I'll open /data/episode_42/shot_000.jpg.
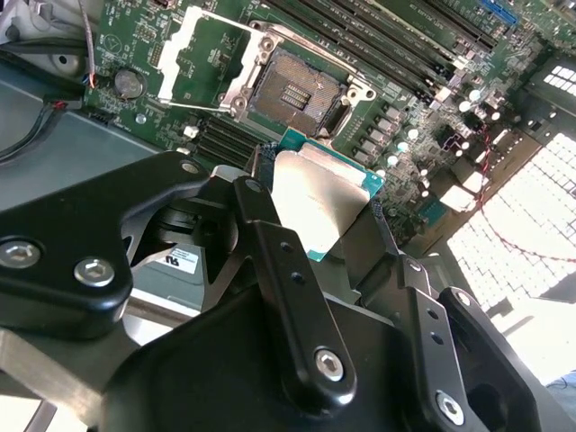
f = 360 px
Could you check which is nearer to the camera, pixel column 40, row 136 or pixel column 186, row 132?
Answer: Pixel column 40, row 136
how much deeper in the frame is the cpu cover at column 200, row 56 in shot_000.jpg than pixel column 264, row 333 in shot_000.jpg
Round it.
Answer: 19 centimeters
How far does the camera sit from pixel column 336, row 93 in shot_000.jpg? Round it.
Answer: 27 centimeters
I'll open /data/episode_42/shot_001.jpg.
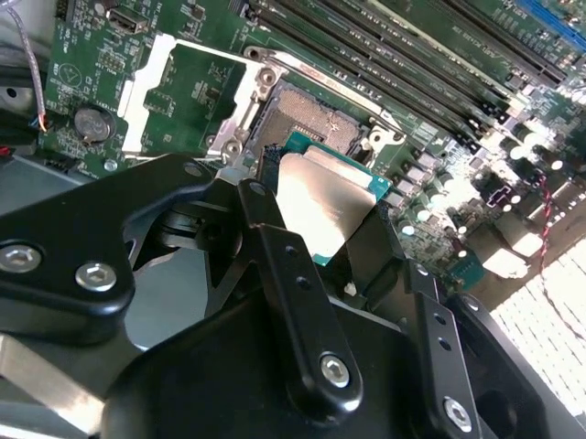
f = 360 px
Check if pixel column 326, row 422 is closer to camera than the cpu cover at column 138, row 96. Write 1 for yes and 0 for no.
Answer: 1
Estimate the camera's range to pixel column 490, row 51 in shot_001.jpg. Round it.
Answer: 19 centimeters
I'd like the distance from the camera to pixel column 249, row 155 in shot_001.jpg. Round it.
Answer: 22 centimeters
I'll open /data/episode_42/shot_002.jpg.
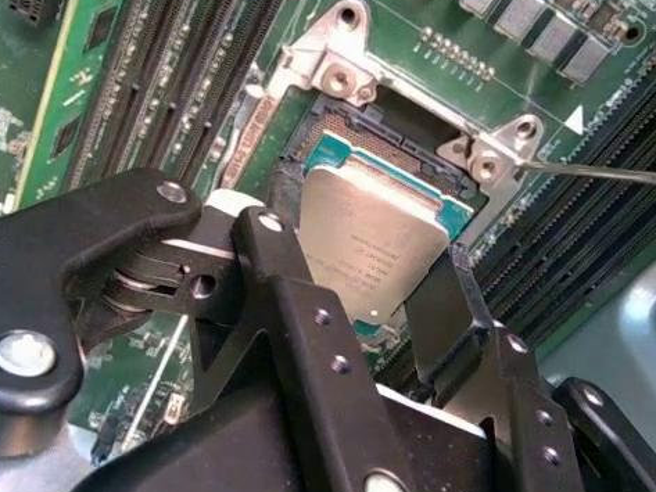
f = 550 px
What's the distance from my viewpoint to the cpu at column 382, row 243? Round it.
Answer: 15 centimeters
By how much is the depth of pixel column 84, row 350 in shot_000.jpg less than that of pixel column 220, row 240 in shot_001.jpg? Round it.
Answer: 5 centimeters
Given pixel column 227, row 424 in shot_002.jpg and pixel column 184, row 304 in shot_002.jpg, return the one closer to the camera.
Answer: Pixel column 227, row 424 in shot_002.jpg
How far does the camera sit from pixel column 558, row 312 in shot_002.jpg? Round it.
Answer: 18 centimeters
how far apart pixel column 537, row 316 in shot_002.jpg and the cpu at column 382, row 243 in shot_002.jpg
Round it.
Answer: 7 centimeters
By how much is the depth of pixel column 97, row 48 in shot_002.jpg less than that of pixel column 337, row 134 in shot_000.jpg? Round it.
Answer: 15 centimeters
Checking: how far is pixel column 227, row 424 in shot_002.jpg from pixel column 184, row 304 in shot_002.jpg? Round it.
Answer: 4 centimeters
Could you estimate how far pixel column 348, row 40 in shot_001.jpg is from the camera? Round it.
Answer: 19 centimeters
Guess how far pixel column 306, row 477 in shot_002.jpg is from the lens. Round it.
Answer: 6 centimeters
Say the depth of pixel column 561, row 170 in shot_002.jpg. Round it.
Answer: 14 centimeters
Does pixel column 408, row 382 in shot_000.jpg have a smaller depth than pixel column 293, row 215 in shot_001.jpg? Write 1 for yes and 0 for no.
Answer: 1
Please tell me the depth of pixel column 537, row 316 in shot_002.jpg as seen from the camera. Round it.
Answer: 19 centimeters
